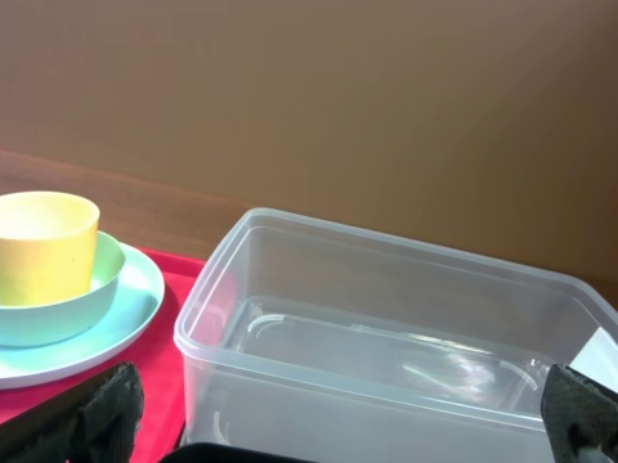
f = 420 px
Q: Poking the cup so it moves toward the image's vertical centre line: left or right side?
A: left
Q: Which border of the image, right or left, is nearer to the cup?
A: left
Q: If the image centre were the origin and the x-axis pointed left, would the bowl at (x=9, y=326)'s x value be negative or positive?
A: positive
